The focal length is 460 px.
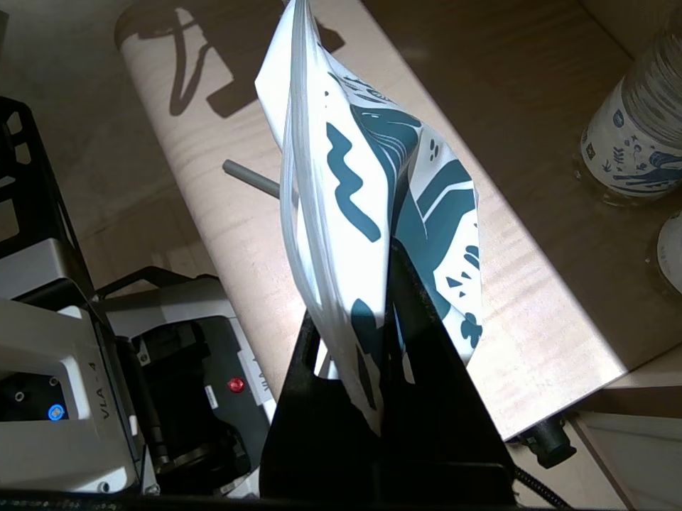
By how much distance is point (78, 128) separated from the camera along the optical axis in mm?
1326

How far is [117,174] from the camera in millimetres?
1260

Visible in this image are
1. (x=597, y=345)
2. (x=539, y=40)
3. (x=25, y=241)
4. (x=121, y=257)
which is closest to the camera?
(x=597, y=345)

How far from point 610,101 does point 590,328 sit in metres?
0.14

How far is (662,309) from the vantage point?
29.7 centimetres

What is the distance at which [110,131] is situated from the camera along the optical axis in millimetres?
1309

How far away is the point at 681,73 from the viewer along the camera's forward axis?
22.3 cm

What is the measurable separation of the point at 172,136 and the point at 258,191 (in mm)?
95

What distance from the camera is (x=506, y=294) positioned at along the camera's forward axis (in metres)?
0.31

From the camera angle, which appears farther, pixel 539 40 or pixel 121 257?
pixel 121 257

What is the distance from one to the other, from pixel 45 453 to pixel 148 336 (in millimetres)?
558

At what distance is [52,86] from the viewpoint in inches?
54.63

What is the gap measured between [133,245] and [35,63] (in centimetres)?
77.0

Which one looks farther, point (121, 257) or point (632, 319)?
point (121, 257)

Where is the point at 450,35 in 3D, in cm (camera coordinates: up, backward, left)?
(18.1, -38.1, -9.0)

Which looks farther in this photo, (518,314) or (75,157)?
(75,157)

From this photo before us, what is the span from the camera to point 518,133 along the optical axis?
1.142ft

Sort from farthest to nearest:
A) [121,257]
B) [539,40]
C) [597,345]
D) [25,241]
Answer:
[121,257]
[25,241]
[539,40]
[597,345]

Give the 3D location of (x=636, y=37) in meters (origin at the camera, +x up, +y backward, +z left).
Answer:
(0.162, -0.348, -0.219)

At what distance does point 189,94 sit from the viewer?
1.269 ft

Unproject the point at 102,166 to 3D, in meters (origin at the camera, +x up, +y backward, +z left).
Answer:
(0.253, -1.275, 0.674)

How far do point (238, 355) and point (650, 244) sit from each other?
2.273 feet

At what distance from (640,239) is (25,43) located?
181.6cm
